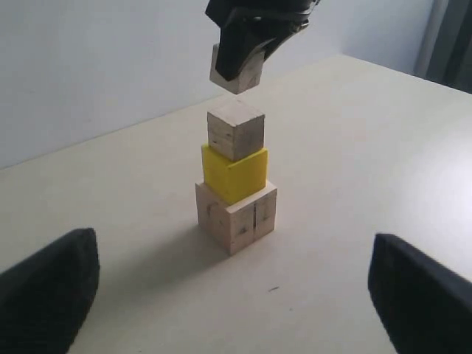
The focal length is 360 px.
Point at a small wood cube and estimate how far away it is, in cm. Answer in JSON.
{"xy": [237, 225], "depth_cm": 46.0}
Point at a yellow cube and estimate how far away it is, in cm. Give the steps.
Pixel: (237, 180)
Edge pixels: (203, 173), (266, 177)
Apparent size = √((266 − 203)² + (177 − 173)²) = 63 px
Actual size ≈ 8.1 cm
Depth = focal length × actual size ÷ apparent size = 360 × 8.1 ÷ 63 = 46.3 cm
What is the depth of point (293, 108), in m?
0.830
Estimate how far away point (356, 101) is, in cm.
85.4
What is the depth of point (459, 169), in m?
0.634
